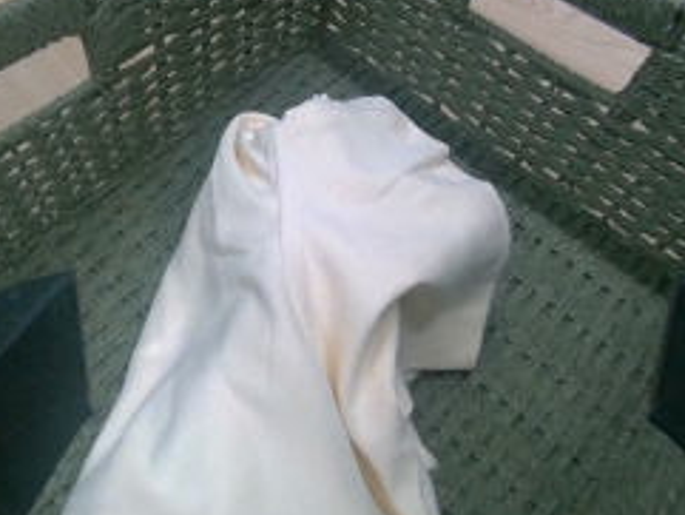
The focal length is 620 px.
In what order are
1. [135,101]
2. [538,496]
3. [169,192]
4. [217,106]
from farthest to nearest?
[217,106]
[169,192]
[135,101]
[538,496]

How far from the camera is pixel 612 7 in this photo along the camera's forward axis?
236mm

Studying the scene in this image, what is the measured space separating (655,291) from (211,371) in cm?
21.4

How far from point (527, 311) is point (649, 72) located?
111 mm

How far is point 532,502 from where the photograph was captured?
244 mm

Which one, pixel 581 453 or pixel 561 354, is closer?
pixel 581 453

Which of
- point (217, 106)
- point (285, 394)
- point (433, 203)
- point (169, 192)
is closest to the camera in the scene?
point (285, 394)

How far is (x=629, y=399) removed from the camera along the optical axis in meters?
0.27

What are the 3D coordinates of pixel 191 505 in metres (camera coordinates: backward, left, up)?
(-0.176, 0.043, -0.071)

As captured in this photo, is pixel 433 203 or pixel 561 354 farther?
pixel 561 354

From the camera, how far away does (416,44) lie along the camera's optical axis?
1.049ft

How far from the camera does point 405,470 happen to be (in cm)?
19.6

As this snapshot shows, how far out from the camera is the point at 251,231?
8.46 inches

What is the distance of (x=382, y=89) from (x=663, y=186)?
0.499ft

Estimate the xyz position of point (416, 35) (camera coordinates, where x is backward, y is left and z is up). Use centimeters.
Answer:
(-31.4, -3.7, 11.3)

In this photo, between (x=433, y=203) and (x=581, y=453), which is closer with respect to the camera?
(x=433, y=203)

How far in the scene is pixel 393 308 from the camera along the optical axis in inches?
8.08

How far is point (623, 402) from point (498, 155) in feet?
0.44

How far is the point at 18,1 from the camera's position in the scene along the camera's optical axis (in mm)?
198

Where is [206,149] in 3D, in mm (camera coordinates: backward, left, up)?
(-318, 71, 56)

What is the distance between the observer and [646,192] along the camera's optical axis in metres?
0.28

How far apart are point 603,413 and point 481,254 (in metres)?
0.10

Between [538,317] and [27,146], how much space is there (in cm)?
23.1
